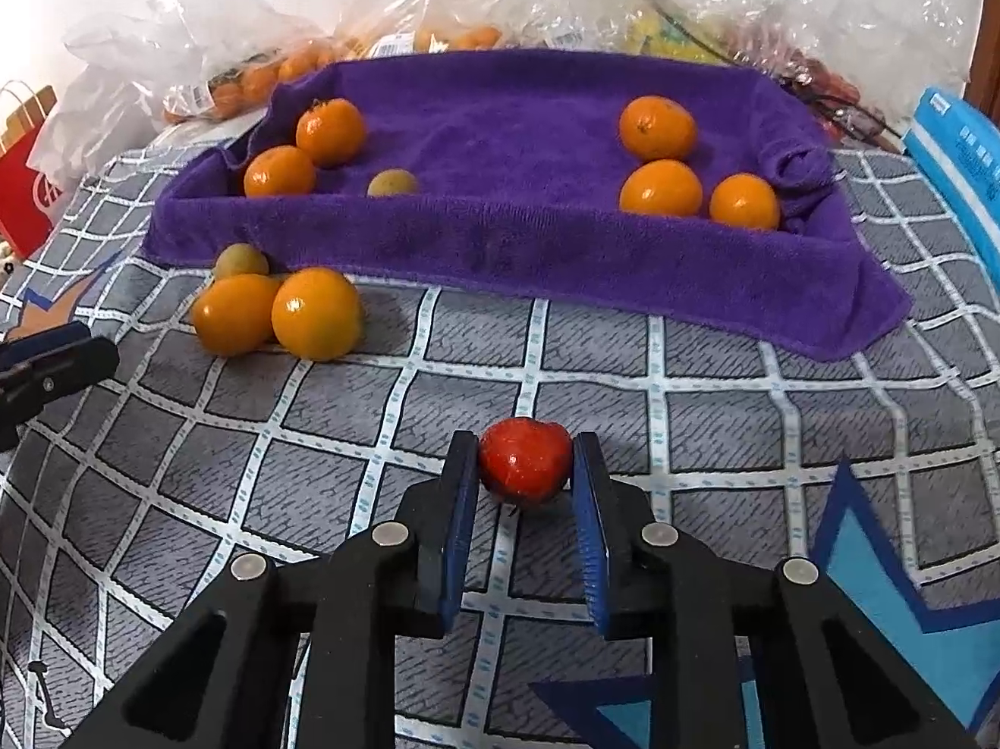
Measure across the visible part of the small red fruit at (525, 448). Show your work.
Real size ~ 2.2 cm
Edges: (525, 417), (525, 505)
Size in the image = 505 - 417 = 88 px
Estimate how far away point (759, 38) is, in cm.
26.5
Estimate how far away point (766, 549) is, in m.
0.109
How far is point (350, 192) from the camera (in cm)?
23.4
